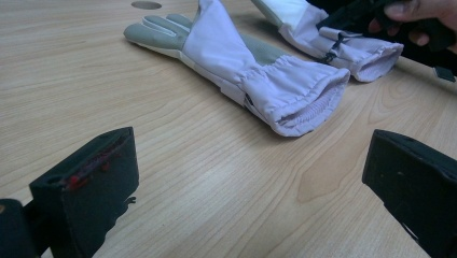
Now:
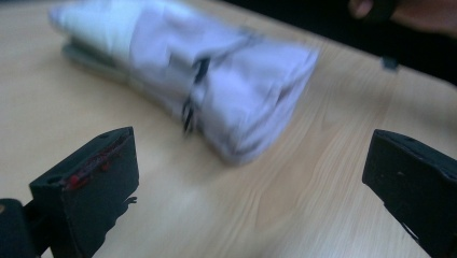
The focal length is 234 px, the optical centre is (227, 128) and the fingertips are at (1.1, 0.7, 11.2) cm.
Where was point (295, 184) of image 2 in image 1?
[339, 167]
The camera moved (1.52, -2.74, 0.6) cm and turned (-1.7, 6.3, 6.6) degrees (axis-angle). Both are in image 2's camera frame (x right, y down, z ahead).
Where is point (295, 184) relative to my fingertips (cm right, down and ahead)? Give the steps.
In image 1: (339, 167)
Lens distortion: small
With the camera's turn undone = (339, 167) rotated by (1.7, -6.3, -6.6) degrees = (312, 147)
Parallax in y = 147 - 184 = -37 px
Pixels from centre = 147 - 128 = 19 px
Depth = (focal length * move down - pixels from centre * move ahead) / parallax = (234 * (-2.74) - 19 * 0.6) / (-37) = (-641.16 - 11.4) / (-37) = -652.56 / (-37) = 17.6 cm
Right of the camera = (x - centre x) * depth / focal length = (295 - 227) * 17.6 / 234 = 5.1 cm
Down from the camera = (y - centre y) * depth / focal length = (184 - 128) * 17.6 / 234 = 4.2 cm
Offset = (right, down, depth) - fingertips = (5.1, 4.2, 17.6) - (1.1, 0.7, 11.2) = (4.0, 3.5, 6.4) cm
Is that point where the fingertips would close? no
